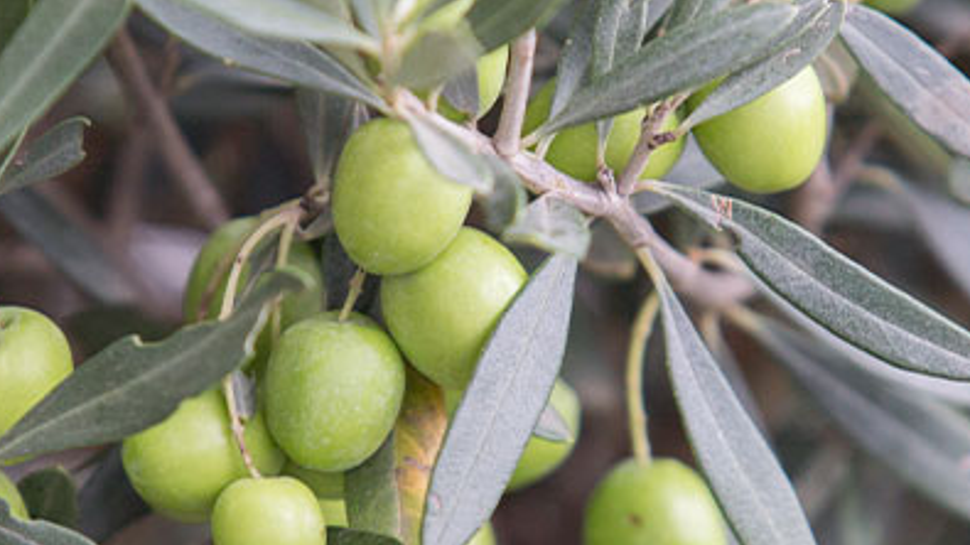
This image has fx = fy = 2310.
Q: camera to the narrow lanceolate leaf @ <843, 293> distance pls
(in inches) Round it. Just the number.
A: 10
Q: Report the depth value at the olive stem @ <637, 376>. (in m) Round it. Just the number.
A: 0.29
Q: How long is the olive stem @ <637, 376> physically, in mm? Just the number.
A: 22
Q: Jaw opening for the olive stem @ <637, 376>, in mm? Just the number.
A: 2
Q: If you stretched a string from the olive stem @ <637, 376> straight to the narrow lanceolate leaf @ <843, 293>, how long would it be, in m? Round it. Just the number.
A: 0.05
